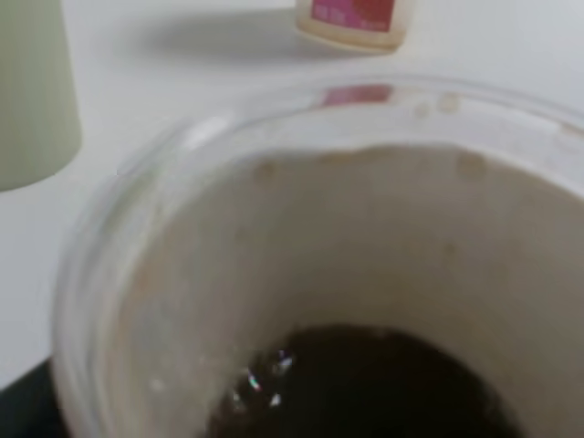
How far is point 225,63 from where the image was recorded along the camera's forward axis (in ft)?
0.85

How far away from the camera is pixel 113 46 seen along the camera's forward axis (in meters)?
0.27

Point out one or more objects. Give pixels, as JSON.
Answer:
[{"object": "beverage", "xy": [365, 388]}]
